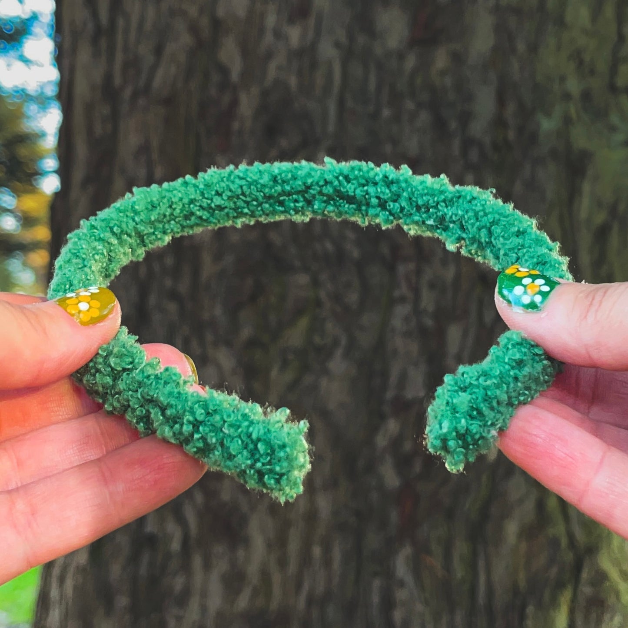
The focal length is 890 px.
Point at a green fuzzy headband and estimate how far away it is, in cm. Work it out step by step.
Pixel: (304, 200)
Edge pixels: (48, 294), (568, 279)
Span in the image = √((568 - 48)² + (294 - 279)²) = 520 px
Physical span ≈ 13.0 cm
Distance = focal length · physical span / span in the image = 890 · 13.0 / 520 = 22.2 cm
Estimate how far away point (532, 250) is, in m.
0.220
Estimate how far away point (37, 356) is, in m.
0.210
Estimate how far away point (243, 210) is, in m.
0.234
